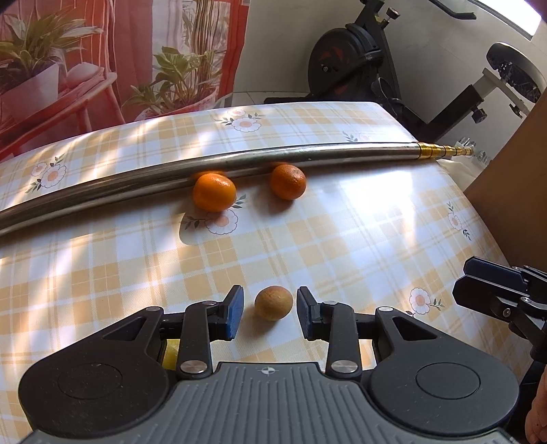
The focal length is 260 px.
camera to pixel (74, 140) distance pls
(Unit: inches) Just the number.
10
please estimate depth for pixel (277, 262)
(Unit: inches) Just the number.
9
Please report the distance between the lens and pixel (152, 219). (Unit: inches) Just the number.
9
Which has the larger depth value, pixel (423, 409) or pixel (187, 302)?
pixel (187, 302)
